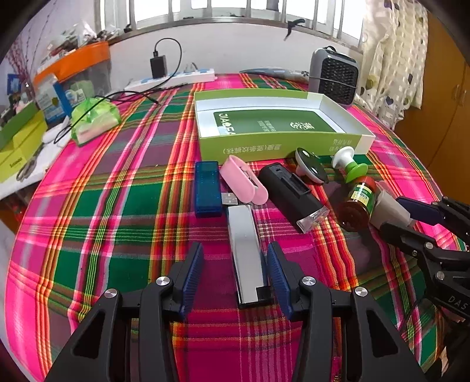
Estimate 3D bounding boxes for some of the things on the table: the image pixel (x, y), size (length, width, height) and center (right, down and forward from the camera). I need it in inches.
pink plastic clip: [243, 182]; [1.7, 1.0, 1.0]; [0.3, -0.3, 6.0] in

